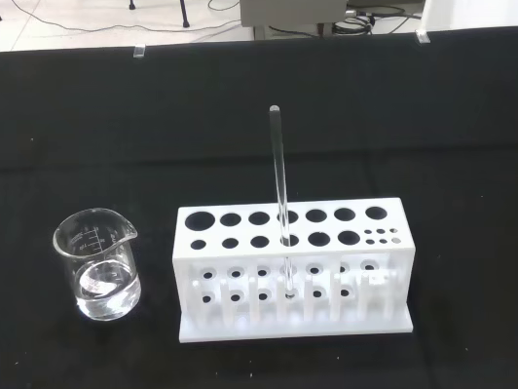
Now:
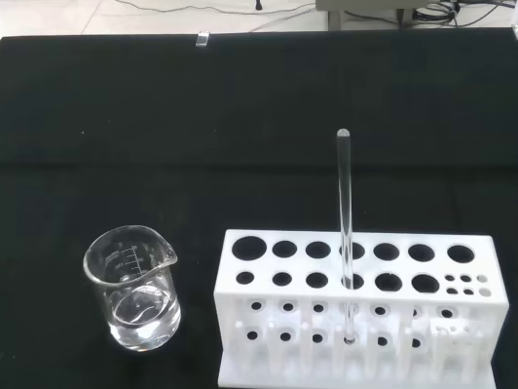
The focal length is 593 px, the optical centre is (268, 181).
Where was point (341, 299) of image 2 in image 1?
[281, 258]
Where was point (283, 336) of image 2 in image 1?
[233, 297]
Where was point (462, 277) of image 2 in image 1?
[377, 230]
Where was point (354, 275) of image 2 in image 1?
[291, 235]
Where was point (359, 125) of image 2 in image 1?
[287, 118]
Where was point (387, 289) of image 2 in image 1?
[318, 244]
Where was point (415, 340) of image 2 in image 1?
[344, 290]
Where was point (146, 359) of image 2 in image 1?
[112, 327]
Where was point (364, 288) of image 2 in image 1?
[299, 244]
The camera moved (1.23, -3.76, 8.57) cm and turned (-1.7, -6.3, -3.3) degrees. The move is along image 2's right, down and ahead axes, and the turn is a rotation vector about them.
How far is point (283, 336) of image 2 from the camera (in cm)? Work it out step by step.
Same point in image 1: (233, 297)
Lens distortion: small
Corrected for the turn = (233, 297) rotated by (1.7, 6.3, 3.3) degrees = (292, 278)
Disparity in y = 278 - 336 = -58 px
Pixels from centre = 278 - 181 = 97 px
Depth = (focal length · move down - pixels from centre · move ahead) / disparity = (593 · (-3.76) - 97 · 8.57) / (-58) = (-2229.68 - 831.29) / (-58) = -3060.97 / (-58) = 52.8 cm
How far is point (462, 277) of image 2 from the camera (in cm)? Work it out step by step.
Same point in image 1: (377, 230)
Lens distortion: small
Corrected for the turn = (377, 230) rotated by (1.7, 6.3, 3.3) degrees = (443, 222)
Disparity in y = 222 - 277 = -55 px
Pixels from centre = 222 - 181 = 41 px
Depth = (focal length · move down - pixels from centre · move ahead) / disparity = (593 · (-3.76) - 41 · 8.57) / (-55) = (-2229.68 - 351.37) / (-55) = -2581.05 / (-55) = 46.9 cm
